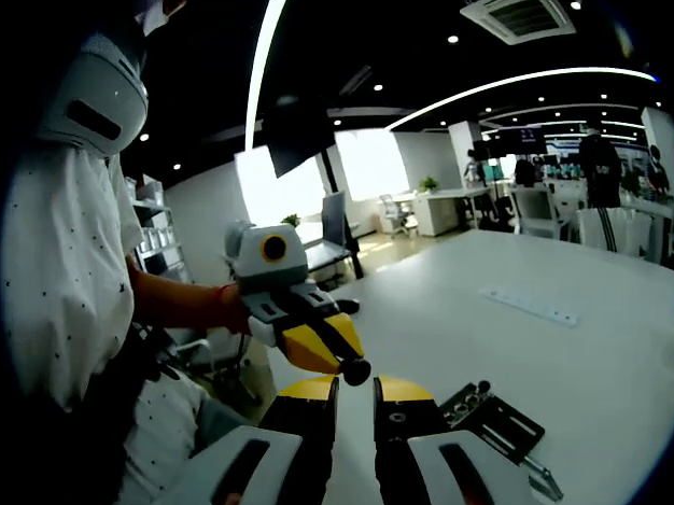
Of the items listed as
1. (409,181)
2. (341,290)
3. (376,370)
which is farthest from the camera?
(409,181)

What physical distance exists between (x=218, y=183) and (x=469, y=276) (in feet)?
14.350

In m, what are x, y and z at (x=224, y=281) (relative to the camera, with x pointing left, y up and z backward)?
(2.135, -0.518, -3.929)

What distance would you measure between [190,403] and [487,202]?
4379 mm

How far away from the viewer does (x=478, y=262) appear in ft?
2.403

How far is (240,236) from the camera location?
0.217 meters

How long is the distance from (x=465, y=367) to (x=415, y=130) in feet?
20.459

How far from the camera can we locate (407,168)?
517.1cm

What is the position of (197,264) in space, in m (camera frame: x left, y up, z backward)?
(2.656, -0.181, -3.764)

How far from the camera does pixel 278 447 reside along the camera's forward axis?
47mm

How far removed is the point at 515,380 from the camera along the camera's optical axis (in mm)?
251

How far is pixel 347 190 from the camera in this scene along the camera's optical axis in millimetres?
4781

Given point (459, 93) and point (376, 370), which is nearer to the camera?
point (376, 370)

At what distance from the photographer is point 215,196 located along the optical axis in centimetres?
380.2

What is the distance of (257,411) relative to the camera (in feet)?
3.733

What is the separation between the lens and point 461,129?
4659 mm

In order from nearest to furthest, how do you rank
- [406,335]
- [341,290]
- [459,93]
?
1. [406,335]
2. [341,290]
3. [459,93]

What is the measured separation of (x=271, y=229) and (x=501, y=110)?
6449 mm

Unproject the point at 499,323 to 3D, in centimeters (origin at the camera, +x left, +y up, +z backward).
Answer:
(-36.5, -15.6, -40.3)

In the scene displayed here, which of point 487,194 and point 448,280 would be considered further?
point 487,194

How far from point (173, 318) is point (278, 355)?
0.314m

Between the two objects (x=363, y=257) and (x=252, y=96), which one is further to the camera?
(x=363, y=257)

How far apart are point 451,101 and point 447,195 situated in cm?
277.4
